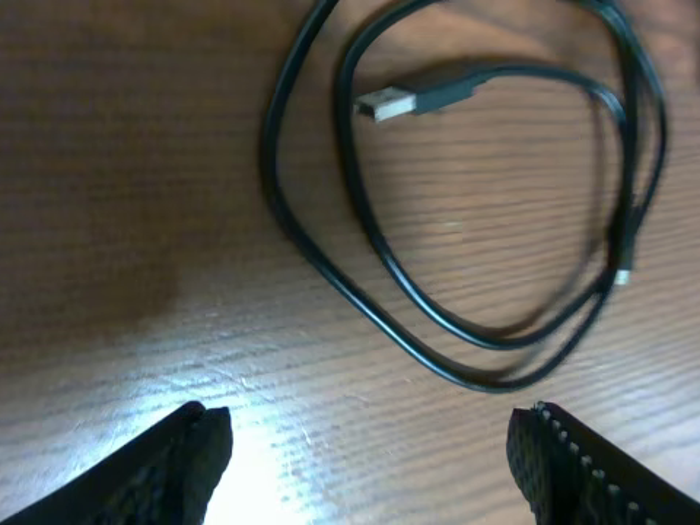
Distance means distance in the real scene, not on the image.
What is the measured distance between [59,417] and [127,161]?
2.50 inches

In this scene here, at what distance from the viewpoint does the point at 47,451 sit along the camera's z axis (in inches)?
4.53

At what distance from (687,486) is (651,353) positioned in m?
0.08

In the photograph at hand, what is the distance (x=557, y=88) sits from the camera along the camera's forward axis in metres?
0.17

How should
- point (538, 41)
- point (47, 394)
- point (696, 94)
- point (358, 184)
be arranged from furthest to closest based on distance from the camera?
1. point (696, 94)
2. point (538, 41)
3. point (358, 184)
4. point (47, 394)

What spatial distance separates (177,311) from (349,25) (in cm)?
9.2

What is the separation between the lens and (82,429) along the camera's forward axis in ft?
0.39

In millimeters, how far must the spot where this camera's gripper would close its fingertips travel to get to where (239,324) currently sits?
51

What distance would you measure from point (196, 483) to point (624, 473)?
0.07 m

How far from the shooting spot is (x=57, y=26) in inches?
4.26

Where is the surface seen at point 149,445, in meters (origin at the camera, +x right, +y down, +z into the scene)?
(-0.031, 0.029, 0.075)

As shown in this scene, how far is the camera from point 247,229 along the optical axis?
129mm

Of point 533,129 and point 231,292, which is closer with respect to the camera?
point 231,292

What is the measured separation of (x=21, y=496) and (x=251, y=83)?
0.12 m

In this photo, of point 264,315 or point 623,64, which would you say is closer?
point 264,315

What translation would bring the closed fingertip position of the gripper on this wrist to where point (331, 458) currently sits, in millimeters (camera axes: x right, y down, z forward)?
(-9, 26, 50)

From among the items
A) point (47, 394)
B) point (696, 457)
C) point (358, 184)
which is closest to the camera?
point (47, 394)

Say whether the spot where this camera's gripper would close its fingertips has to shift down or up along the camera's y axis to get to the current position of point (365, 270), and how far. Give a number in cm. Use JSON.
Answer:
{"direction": "up", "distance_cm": 3.1}

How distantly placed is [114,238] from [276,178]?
0.139 feet

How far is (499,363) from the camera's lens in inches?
6.60

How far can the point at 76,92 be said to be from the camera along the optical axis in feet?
0.36

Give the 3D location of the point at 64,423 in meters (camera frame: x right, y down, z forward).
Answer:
(-0.068, 0.039, 0.116)

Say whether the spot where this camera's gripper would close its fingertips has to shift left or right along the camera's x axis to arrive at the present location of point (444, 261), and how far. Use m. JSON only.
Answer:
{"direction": "right", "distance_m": 0.027}

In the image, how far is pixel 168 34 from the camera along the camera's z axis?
4.60 inches

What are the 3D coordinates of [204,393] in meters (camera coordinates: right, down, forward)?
(-0.039, 0.035, 0.128)

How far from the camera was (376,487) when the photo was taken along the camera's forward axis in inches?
5.99
